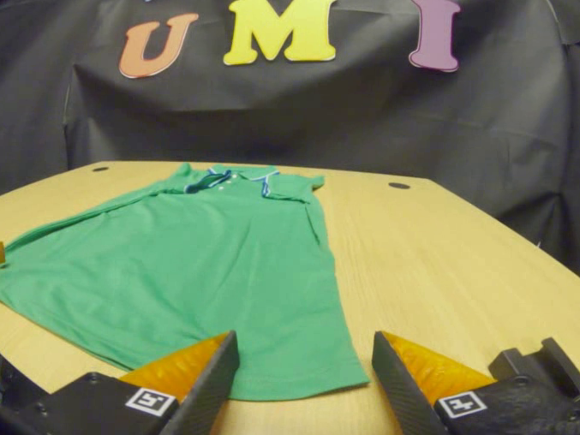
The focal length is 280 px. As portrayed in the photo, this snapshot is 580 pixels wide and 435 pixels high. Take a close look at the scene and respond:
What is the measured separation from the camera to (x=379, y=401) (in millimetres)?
129

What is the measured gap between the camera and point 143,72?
0.747 meters

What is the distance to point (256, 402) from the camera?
0.428 ft

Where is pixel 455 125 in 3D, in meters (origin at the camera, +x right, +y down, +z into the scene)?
(0.463, -0.299, 0.633)

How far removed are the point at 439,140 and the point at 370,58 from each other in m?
0.329

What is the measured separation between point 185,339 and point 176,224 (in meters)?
0.225

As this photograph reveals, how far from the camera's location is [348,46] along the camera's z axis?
61.7 cm

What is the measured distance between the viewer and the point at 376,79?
0.642 m

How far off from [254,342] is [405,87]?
766 mm

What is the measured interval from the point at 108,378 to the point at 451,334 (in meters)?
0.239

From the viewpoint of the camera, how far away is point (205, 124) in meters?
0.787

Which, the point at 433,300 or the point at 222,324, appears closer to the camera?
the point at 222,324

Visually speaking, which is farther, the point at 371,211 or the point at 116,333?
the point at 371,211

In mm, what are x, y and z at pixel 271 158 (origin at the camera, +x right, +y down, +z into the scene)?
(-58, -199, 805)

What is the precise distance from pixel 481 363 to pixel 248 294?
8.46 inches

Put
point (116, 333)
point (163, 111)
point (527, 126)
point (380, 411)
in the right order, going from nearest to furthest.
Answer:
point (380, 411), point (116, 333), point (527, 126), point (163, 111)

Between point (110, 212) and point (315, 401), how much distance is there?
0.436 meters

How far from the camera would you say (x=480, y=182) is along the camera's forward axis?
643mm

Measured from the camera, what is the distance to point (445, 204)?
52.1cm

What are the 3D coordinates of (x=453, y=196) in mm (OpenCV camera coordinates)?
(396, -59, 580)

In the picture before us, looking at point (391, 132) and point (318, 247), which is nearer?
point (318, 247)

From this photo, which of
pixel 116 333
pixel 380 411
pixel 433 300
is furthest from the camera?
pixel 433 300

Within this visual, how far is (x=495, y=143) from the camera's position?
0.587 metres
